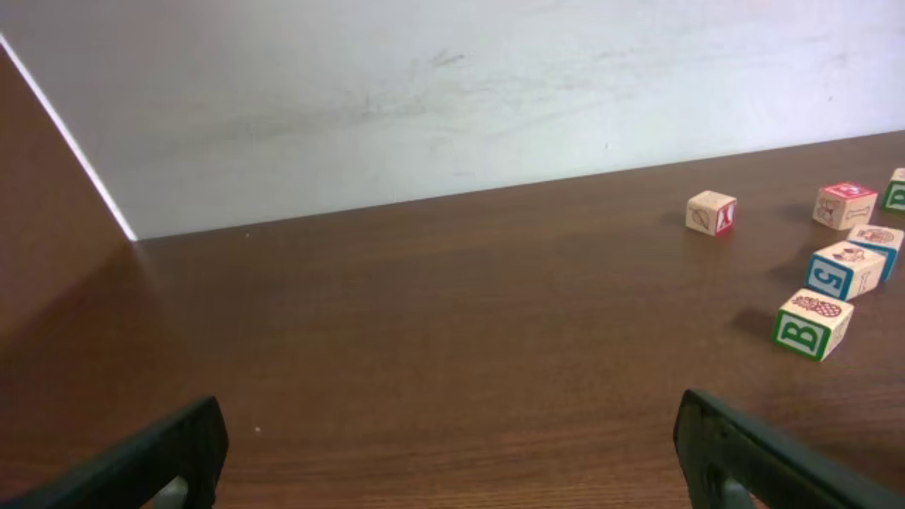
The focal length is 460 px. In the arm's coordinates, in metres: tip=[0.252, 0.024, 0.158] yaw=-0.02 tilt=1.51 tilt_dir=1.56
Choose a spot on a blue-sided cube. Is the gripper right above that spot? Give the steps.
Blue-sided cube: pixel (874, 238)
Going straight down, the gripper lands: below the picture
Gap right in the picture ≈ 0.300 m
Gap up in the picture ≈ 0.238 m
Picture right, in the arm's axes = (cos(yaw), sin(yaw)) = (cos(-0.02), sin(-0.02)) = (1.000, -0.020)
Picture up, in the arm's axes = (-sin(yaw), cos(yaw)) = (0.020, 1.000)
Move = gap right · picture right + gap up · picture up = 0.300 · (1.000, -0.020) + 0.238 · (0.020, 1.000) = (0.305, 0.232) m
New position = tip + move = (0.252, 0.024) + (0.305, 0.232) = (0.557, 0.256) m
Length of the move = √(0.305² + 0.232²) = 0.383 m
Lined up (within 0.02 m)? 0.383 ≥ 0.02, so no
